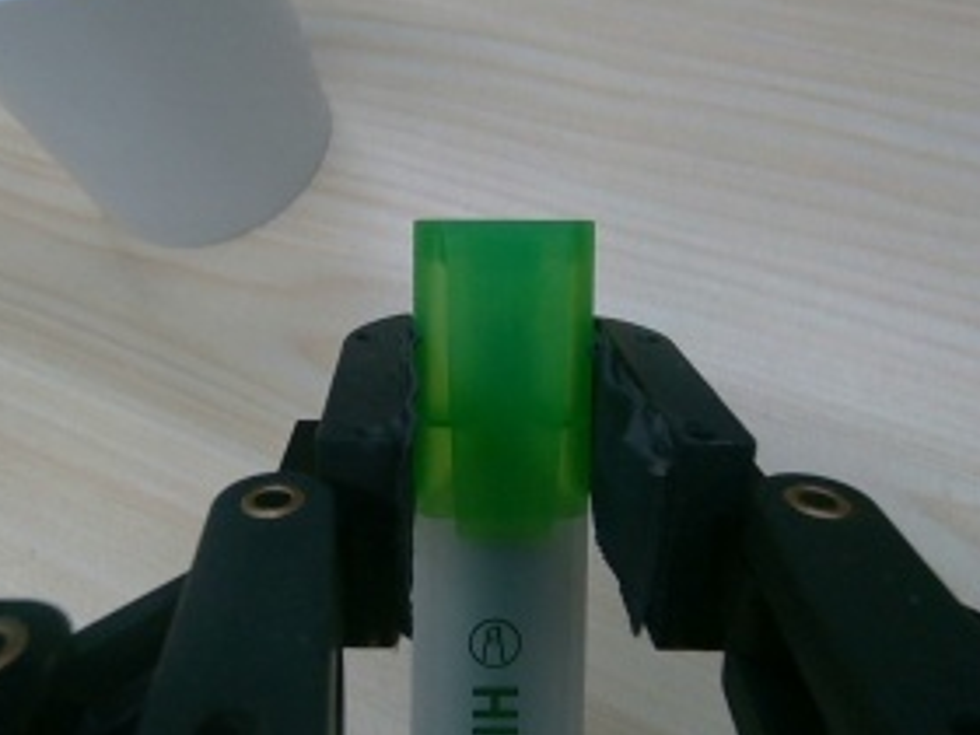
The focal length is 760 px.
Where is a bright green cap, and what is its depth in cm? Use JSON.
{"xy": [502, 460], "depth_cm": 9.2}
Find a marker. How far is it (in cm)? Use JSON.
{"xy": [502, 316], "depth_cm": 9.2}
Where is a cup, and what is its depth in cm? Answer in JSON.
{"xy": [113, 15], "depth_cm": 16.1}
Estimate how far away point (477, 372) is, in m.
0.092
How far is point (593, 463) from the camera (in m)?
0.094
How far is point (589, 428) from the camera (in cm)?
9.4
